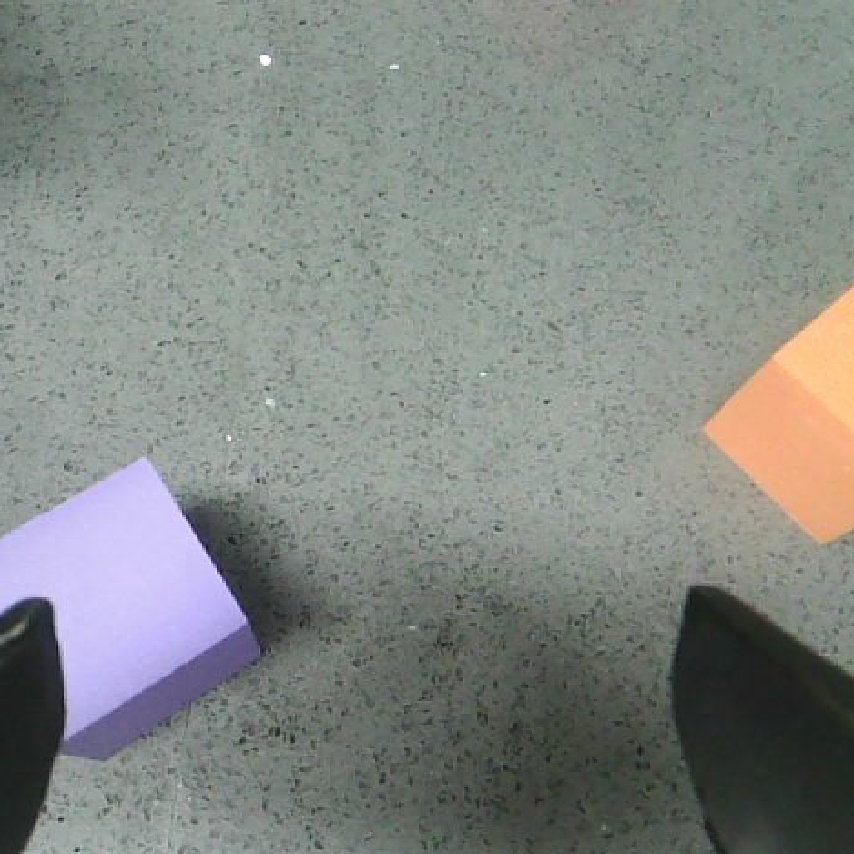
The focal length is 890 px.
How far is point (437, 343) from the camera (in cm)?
35.5
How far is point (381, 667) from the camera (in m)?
0.305
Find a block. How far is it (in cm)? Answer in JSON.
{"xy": [150, 623], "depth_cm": 24.9}
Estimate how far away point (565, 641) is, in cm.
31.2
